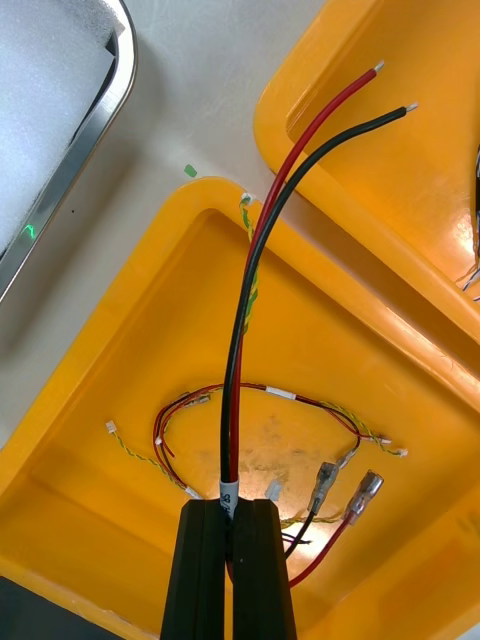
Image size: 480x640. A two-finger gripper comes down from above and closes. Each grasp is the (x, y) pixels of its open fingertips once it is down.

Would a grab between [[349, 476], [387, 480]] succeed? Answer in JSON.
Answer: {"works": true}

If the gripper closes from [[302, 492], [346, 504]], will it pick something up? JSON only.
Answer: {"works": false, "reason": "finger_hits_object"}

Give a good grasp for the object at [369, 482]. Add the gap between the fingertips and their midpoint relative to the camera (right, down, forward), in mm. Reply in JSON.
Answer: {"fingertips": [[333, 499], [372, 513]], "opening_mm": 36, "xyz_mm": [99, 153, 320]}

